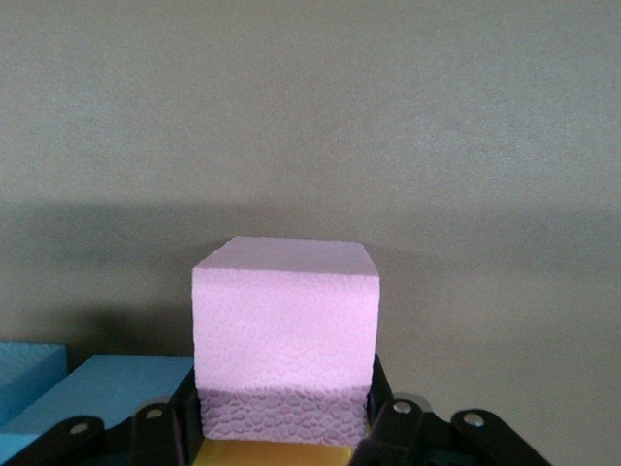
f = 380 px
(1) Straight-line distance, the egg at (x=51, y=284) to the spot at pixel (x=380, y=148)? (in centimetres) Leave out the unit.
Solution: Can't see any egg.
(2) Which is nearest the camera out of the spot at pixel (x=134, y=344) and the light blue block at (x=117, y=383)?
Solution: light blue block at (x=117, y=383)
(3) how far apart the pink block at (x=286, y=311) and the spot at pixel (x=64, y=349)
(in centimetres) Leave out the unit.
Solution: 14.3
